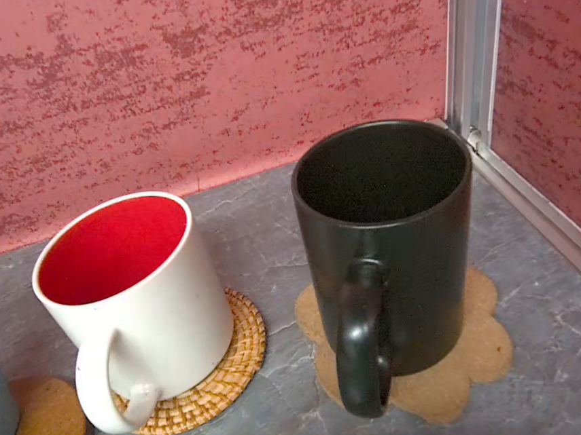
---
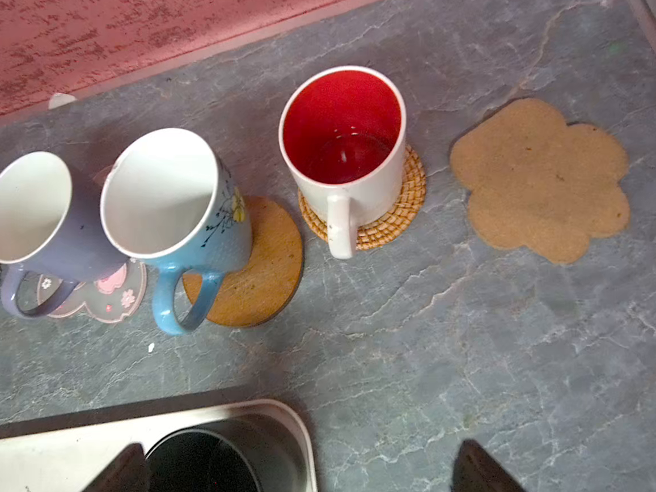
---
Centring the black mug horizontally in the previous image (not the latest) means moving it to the left.
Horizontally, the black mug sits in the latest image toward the left.
